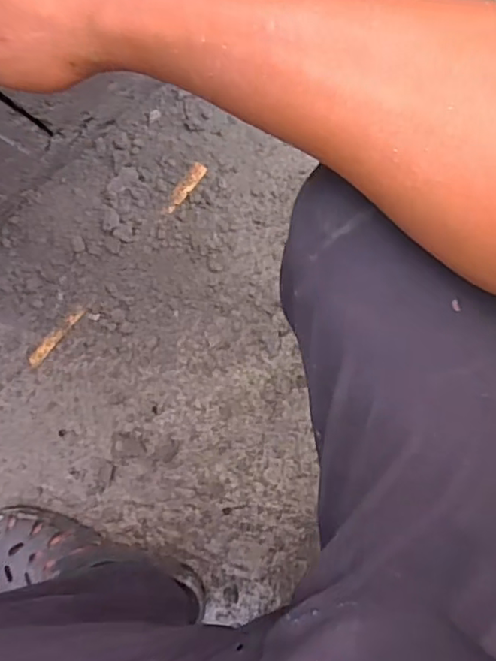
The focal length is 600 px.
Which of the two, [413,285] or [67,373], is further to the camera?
[67,373]

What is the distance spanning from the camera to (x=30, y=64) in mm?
244

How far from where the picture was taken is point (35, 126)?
2.217 ft

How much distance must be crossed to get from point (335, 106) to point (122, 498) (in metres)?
0.682

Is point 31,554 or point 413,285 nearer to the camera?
point 413,285

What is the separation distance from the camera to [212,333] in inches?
30.54

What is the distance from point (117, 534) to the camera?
0.785m

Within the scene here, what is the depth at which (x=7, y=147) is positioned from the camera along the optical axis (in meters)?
0.668

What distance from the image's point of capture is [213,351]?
2.547 feet

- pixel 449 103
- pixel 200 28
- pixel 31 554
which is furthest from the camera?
pixel 31 554

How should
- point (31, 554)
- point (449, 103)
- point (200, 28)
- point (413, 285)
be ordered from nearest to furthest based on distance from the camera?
point (449, 103), point (200, 28), point (413, 285), point (31, 554)

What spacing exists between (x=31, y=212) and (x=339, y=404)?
2.062ft

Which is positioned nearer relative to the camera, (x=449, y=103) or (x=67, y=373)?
(x=449, y=103)

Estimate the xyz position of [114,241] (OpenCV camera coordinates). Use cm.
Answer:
(-16.9, -11.6, 76.9)

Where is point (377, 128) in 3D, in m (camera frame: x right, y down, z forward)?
(0.043, -0.067, 0.190)

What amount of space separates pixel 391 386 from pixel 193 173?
57.7 cm

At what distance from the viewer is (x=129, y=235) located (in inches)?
30.30

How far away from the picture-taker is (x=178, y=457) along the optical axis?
781 mm

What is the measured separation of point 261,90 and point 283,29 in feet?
0.071

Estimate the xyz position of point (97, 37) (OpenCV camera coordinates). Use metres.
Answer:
(-0.058, -0.114, 0.227)

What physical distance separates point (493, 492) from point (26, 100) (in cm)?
58.3

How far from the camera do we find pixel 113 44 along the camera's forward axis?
227 millimetres

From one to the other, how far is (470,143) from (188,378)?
2.079ft
